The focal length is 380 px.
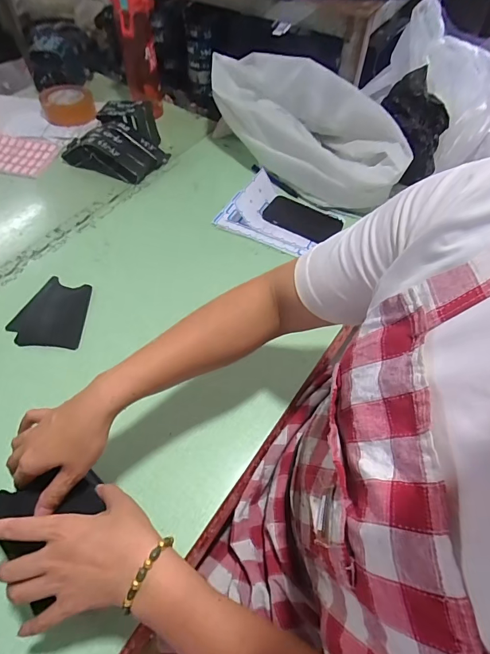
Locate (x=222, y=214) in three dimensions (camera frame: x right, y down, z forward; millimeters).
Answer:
(-44, -223, 756)

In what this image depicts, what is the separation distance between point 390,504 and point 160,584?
0.617 feet

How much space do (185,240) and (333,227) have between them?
0.932 feet

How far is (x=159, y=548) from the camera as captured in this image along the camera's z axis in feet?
1.00

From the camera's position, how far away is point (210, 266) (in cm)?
69.6

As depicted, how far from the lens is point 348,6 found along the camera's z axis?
665 millimetres

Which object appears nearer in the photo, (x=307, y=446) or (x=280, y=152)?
(x=307, y=446)

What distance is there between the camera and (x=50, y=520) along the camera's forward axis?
332 millimetres

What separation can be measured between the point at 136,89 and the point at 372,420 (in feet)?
3.38

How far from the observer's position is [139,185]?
80.9 centimetres

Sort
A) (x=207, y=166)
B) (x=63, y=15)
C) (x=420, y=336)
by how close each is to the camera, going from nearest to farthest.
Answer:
(x=420, y=336) → (x=207, y=166) → (x=63, y=15)

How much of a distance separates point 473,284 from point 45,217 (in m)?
0.75

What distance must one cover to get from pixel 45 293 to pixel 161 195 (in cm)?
32.5

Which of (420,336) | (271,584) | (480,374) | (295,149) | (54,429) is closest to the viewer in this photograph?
(480,374)

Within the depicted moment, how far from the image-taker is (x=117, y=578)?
297 mm

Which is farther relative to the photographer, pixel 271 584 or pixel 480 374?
pixel 271 584

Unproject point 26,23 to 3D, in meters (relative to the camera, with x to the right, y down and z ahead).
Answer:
(-0.960, -1.328, 1.673)

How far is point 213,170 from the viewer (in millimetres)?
859

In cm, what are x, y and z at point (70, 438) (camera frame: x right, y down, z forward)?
(-16.0, 10.2, 35.0)

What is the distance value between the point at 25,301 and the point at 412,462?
0.62 metres

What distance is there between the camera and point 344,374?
0.30 m

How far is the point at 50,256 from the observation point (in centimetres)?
68.6

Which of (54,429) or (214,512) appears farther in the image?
(214,512)
